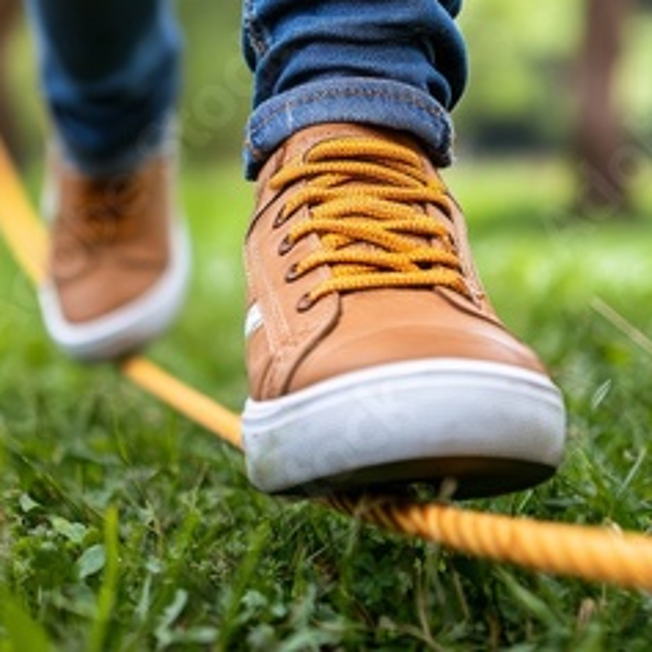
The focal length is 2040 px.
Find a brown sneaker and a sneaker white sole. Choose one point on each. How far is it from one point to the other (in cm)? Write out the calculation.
Brown sneaker: at (381, 334), depth ≈ 69.9 cm
Sneaker white sole: at (411, 430), depth ≈ 66.7 cm
Difference across the image ≈ 3.0 cm
Depth difference = 69.9 - 66.7 = 3.2 cm
Straight-line distance = √(difference across the image² + depth difference²) = √(3.0² + 3.2²) = 4.4 cm
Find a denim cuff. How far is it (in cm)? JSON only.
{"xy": [353, 111], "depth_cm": 75.0}
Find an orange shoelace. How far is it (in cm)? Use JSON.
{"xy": [372, 218], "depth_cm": 74.4}
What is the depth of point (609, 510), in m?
0.729
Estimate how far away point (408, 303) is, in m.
0.714
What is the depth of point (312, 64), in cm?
75.9
